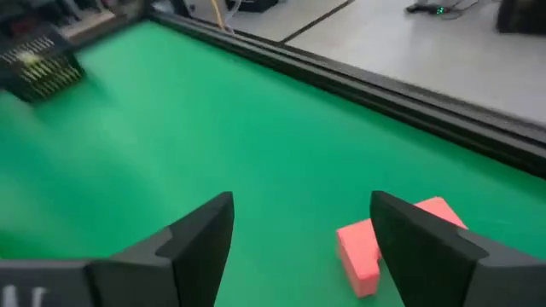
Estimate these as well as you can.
How far would my fingertips travel in a straight line to get to the black tray located at [38, 63] (centimetres)? Roughly is fine. Answer: 44cm
How far would my fingertips travel in a straight line to get to the red arch block located at [360, 245] (centimetres)? Roughly is fine. Answer: 6cm
